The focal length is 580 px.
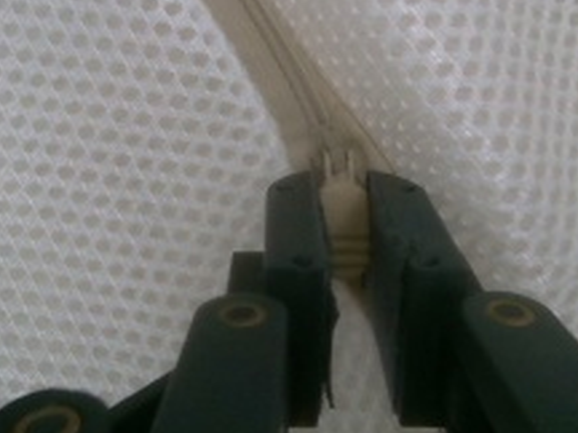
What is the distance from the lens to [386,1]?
11.2 cm

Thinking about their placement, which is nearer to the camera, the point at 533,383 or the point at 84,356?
the point at 533,383

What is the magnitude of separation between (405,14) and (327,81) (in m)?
0.023

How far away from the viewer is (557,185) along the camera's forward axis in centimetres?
11.9

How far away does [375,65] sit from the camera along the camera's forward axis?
0.108 metres

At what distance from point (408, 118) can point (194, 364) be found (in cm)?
5.8

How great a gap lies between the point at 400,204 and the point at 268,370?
0.128ft

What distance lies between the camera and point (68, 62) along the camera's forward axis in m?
0.096

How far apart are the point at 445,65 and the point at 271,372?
0.076 m

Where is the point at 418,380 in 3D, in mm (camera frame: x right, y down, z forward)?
(17, 22, 78)

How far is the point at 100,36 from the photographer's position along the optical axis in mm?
95

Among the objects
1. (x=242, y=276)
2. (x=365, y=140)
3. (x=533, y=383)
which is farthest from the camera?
(x=365, y=140)

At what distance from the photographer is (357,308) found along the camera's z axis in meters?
0.100

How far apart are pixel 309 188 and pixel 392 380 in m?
0.032

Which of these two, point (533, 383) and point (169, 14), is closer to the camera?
point (533, 383)

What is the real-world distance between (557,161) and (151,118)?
3.20 inches

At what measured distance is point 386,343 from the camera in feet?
0.274

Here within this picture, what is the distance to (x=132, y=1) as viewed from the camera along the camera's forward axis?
0.094 metres

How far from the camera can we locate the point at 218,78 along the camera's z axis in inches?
3.79

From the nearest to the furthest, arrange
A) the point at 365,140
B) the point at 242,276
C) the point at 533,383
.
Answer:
the point at 533,383 < the point at 242,276 < the point at 365,140

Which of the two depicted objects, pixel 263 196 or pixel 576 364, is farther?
pixel 263 196

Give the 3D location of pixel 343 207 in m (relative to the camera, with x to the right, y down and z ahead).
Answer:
(0.009, -0.002, 0.097)

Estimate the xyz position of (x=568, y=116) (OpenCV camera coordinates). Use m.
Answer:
(0.058, -0.021, 0.119)
